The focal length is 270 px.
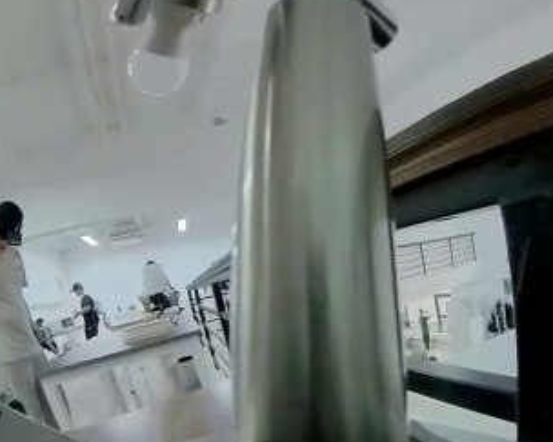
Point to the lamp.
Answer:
(159,68)

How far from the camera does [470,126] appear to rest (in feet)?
0.487

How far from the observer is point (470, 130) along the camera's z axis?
0.148 m

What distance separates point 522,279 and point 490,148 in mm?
85

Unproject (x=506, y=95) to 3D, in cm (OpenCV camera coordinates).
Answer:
(12.5, -8.2, 12.4)

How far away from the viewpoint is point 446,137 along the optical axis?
165 millimetres

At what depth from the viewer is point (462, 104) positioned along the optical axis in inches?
6.00

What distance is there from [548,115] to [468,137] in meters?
0.052

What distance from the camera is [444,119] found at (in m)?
0.166

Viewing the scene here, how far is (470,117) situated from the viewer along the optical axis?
14.8 centimetres

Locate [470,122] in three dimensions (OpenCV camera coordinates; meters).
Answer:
(0.116, -0.069, 0.148)

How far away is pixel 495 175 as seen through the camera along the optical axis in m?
0.139

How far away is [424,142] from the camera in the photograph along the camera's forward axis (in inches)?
7.21

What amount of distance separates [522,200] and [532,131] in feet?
0.137
